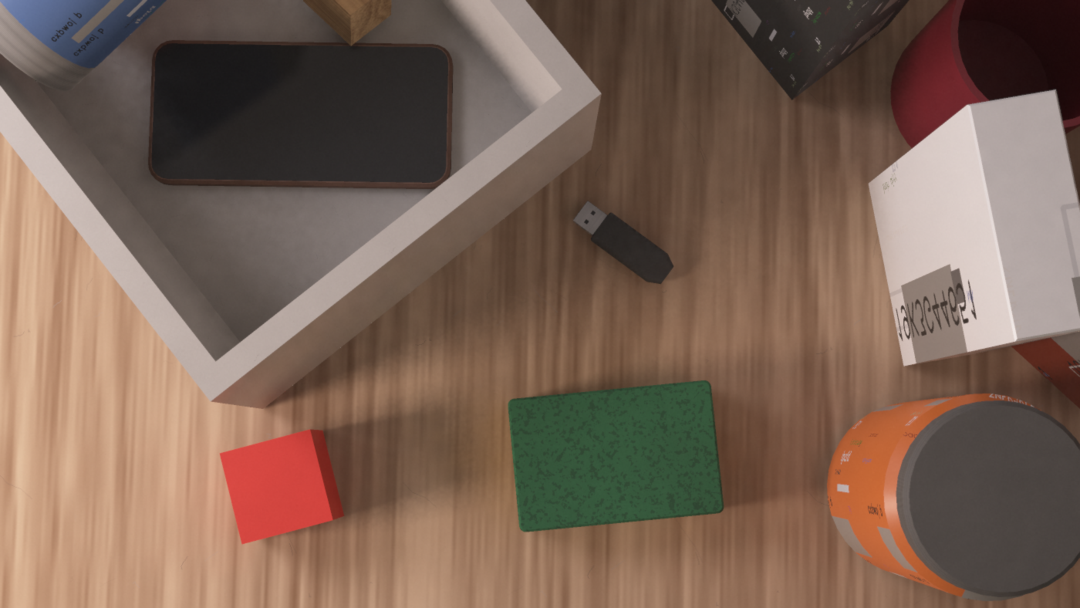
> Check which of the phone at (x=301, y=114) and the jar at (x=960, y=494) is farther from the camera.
the phone
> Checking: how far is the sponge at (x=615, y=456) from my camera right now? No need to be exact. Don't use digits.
seven hundred five millimetres
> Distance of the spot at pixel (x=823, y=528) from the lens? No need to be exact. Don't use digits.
seven hundred thirty-eight millimetres
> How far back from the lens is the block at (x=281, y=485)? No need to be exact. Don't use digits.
six hundred ninety-eight millimetres
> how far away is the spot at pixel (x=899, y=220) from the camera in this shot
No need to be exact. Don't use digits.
seven hundred six millimetres
